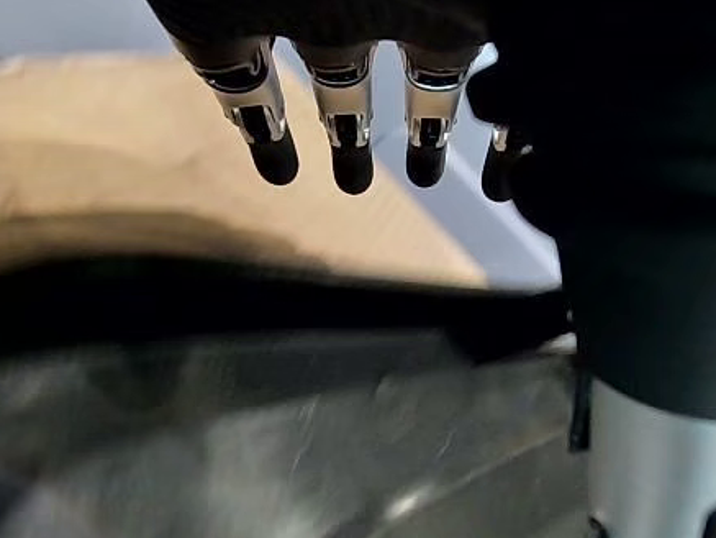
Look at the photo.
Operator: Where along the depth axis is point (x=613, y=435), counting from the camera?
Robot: 6.9 centimeters
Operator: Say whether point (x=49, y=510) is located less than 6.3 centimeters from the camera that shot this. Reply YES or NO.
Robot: NO
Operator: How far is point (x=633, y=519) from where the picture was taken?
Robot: 7.2 centimeters
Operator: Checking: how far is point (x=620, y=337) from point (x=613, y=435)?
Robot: 1.7 centimeters
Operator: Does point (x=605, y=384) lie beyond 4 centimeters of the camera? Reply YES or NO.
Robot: YES
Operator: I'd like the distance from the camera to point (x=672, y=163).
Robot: 4.9 centimeters
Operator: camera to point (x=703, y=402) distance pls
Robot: 5.9 centimeters
